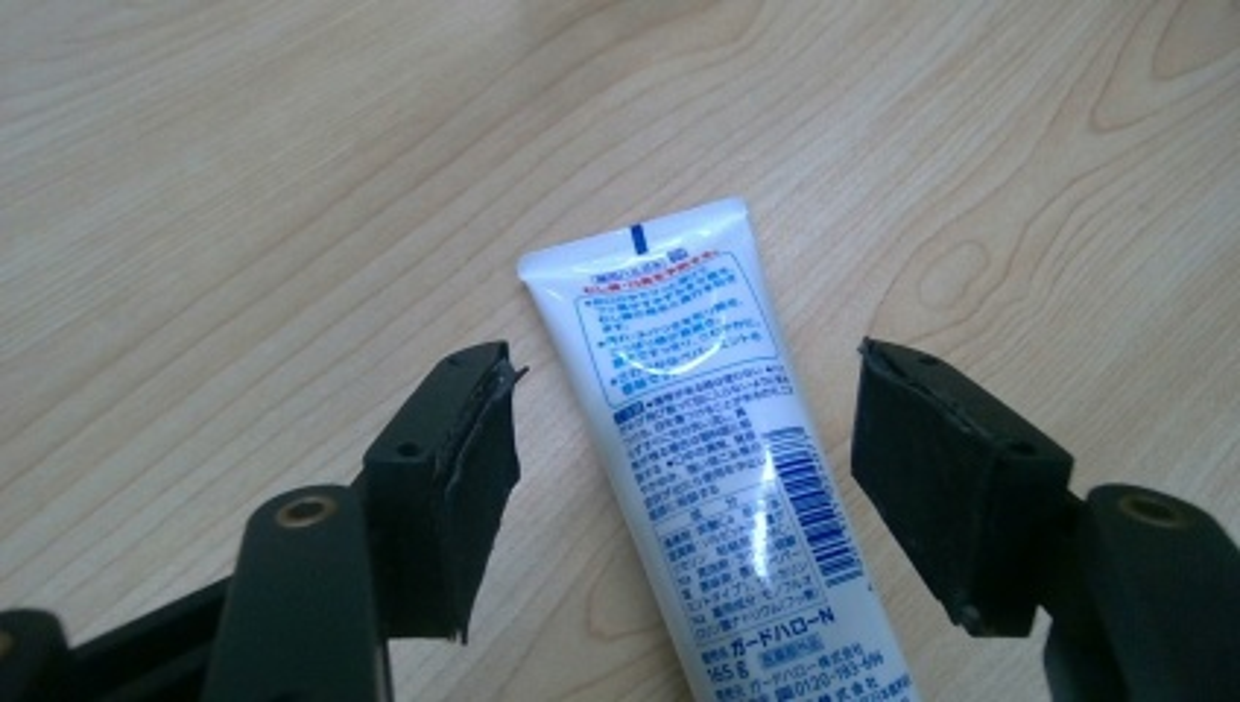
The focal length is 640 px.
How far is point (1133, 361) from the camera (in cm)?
16.2
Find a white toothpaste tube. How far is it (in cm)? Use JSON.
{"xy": [647, 291], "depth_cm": 15.9}
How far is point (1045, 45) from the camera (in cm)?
19.1
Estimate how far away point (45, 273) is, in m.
0.173
